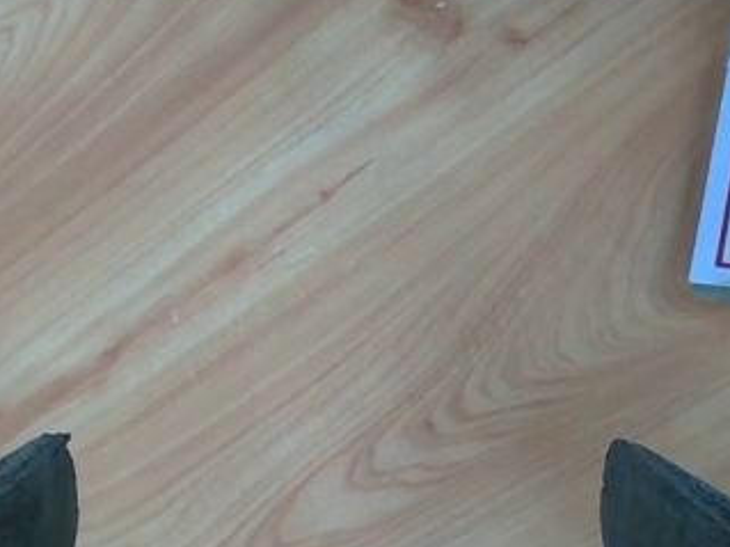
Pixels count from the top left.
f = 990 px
Input: How far does the point at (529, 520) lie from the point of view of this shot?
[A] 50 centimetres
[B] 29 centimetres
Output: [B] 29 centimetres
Input: How far does the point at (440, 257) lie from the point of view of this shot?
[A] 126 centimetres
[B] 31 centimetres
[C] 63 centimetres
[D] 255 centimetres
Output: [B] 31 centimetres
Input: How far does the point at (177, 543) lie from the point of view of this shot?
[A] 65 centimetres
[B] 92 centimetres
[C] 32 centimetres
[D] 46 centimetres
Output: [C] 32 centimetres
Input: How far does the point at (360, 165) lie from the point of view of this shot?
[A] 22 centimetres
[B] 32 centimetres
[C] 47 centimetres
[D] 69 centimetres
Output: [B] 32 centimetres
Input: How far does the point at (596, 413) lie from the point of view of this shot?
[A] 49 centimetres
[B] 29 centimetres
Output: [B] 29 centimetres
Input: How far does the point at (644, 481) lie from the point of view of this shot?
[A] 13 centimetres
[B] 26 centimetres
Output: [A] 13 centimetres
Input: Report the depth value at the point at (298, 234).
[A] 97 centimetres
[B] 56 centimetres
[C] 32 centimetres
[D] 168 centimetres
Output: [C] 32 centimetres
Input: The point at (529, 520) to the point at (596, 413), how far?
[A] 2 centimetres
[B] 1 centimetre
[C] 4 centimetres
[D] 8 centimetres
Output: [C] 4 centimetres
